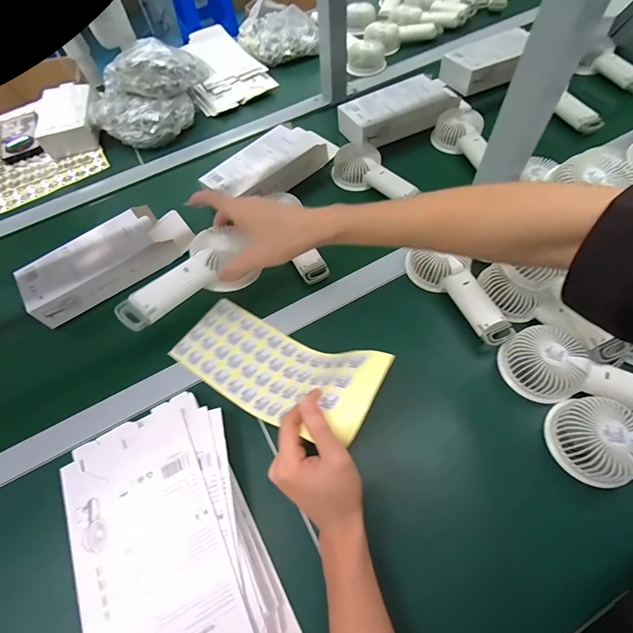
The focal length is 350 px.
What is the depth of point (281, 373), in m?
0.401
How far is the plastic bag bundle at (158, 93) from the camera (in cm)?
70.1
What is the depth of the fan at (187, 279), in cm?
40.5
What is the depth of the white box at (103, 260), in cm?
53.9
